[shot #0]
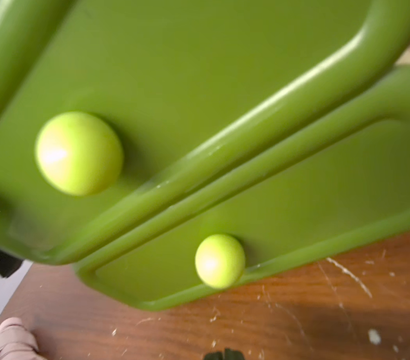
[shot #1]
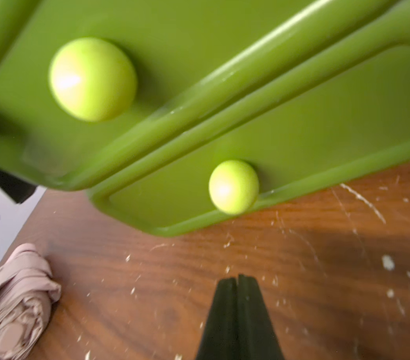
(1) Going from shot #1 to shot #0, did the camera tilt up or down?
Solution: up
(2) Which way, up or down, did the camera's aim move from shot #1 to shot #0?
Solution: up
